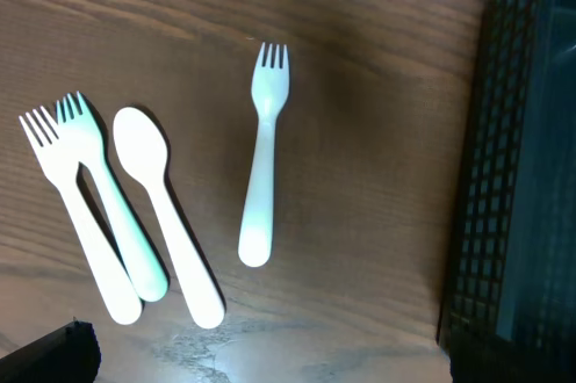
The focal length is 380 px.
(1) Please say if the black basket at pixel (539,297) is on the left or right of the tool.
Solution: right
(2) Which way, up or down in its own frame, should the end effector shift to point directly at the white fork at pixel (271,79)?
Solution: up
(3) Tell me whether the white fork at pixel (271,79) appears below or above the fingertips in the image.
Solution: above
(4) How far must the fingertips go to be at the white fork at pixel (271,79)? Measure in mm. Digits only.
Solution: 208
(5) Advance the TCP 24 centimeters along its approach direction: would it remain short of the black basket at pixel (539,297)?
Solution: no
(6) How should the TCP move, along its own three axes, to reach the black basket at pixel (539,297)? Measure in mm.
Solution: right: 188; down: 96; forward: 135
